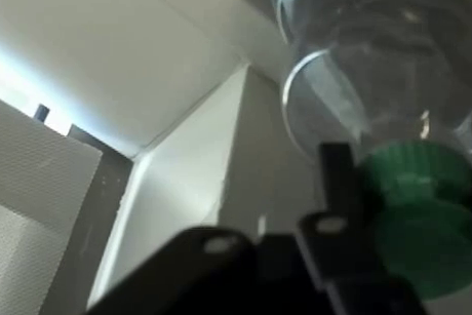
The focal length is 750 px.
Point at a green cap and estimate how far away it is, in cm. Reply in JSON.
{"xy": [431, 247], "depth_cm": 15.3}
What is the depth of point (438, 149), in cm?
16.1
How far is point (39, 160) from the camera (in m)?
0.311
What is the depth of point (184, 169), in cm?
29.8
